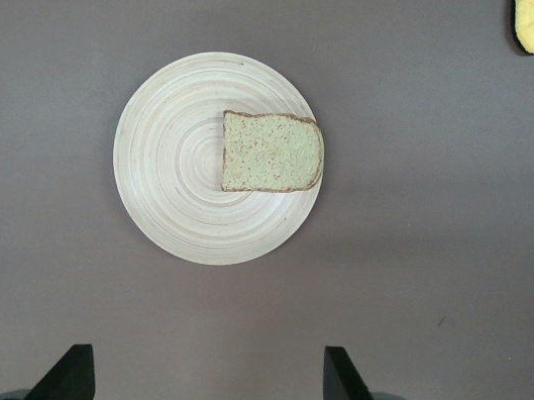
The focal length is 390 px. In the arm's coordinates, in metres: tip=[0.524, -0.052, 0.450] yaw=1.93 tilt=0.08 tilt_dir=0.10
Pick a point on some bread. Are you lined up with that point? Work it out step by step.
Bread: at (274, 152)
Spot straight below the gripper: (232, 215)
Offset right in the picture ~ 0.061 m
Offset up in the picture ~ 0.094 m
Picture right, in the arm's axes = (cos(yaw), sin(yaw)) = (cos(1.93), sin(1.93)) = (-0.352, 0.936)
Picture up, in the arm's axes = (-sin(yaw), cos(yaw)) = (-0.936, -0.352)
Move = offset right * picture right + offset up * picture up = 0.061 * (-0.352, 0.936) + 0.094 * (-0.936, -0.352) = (-0.109, 0.024) m
Goal = tip + move = (0.524, -0.052) + (-0.109, 0.024) = (0.415, -0.028) m
Distance to move = sqrt((-0.109)**2 + 0.024**2) = 0.112 m
Lined up (within 0.02 m)? 0.112 >= 0.02, so no
